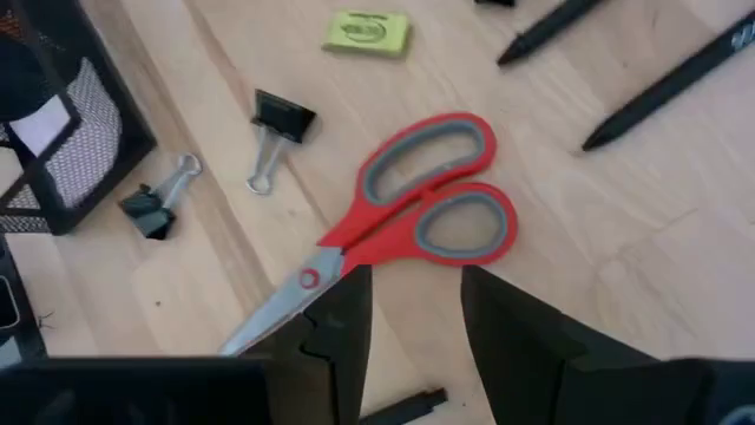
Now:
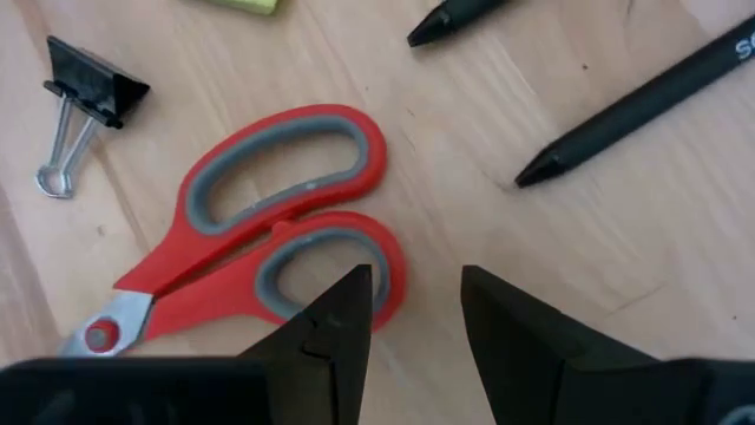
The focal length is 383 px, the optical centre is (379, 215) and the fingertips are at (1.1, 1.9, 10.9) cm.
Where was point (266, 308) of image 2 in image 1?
[423, 250]
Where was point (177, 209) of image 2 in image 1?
[356, 190]
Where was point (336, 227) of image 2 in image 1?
[469, 192]
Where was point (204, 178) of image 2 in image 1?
[373, 168]
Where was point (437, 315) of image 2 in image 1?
[539, 247]
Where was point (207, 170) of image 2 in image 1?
[374, 163]
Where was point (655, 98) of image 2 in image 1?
[676, 81]
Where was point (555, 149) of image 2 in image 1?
[607, 123]
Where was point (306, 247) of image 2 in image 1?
[447, 207]
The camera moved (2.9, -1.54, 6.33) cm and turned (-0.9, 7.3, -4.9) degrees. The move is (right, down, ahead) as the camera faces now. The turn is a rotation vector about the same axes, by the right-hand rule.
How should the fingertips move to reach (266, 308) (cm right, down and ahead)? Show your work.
Match in image 1: (423, 250)
Lens distortion: small
With the camera's turn undone = (423, 250) rotated by (0.9, -7.3, 4.9) degrees = (371, 245)
Disparity in x = 371 - 266 = 105 px
Pixels from centre = 371 - 379 = -8 px
Depth = (focal length * move right - pixels from centre * move ahead) / disparity = (383 * 2.9 - (-8) * 6.33) / 105 = (1110.7 - (-50.64)) / 105 = 1161.34 / 105 = 11.1 cm
Right of the camera = (x - centre x) * depth / focal length = (266 - 379) * 11.1 / 383 = -3.3 cm
Down from the camera = (y - centre y) * depth / focal length = (308 - 215) * 11.1 / 383 = 2.7 cm
Offset = (right, down, depth) - fingertips = (-3.3, 2.7, 11.1) - (1.1, 1.9, 10.9) = (-4.4, 0.8, 0.2) cm
Between the fingers? maybe
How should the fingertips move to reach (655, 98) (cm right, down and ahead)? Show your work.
Match in image 1: (676, 81)
Lens distortion: small
With the camera's turn undone = (676, 81) rotated by (0.9, -7.3, 4.9) degrees = (615, 108)
Disparity in x = 615 - 655 = -40 px
Pixels from centre = 615 - 379 = 236 px
Depth = (focal length * move right - pixels from centre * move ahead) / disparity = (383 * 2.9 - 236 * 6.33) / (-40) = (1110.7 - 1493.88) / (-40) = -383.18 / (-40) = 9.6 cm
Right of the camera = (x - centre x) * depth / focal length = (655 - 379) * 9.6 / 383 = 6.9 cm
Down from the camera = (y - centre y) * depth / focal length = (98 - 215) * 9.6 / 383 = -2.9 cm
Offset = (right, down, depth) - fingertips = (6.9, -2.9, 9.6) - (1.1, 1.9, 10.9) = (5.8, -4.8, -1.3) cm
Between the fingers? no
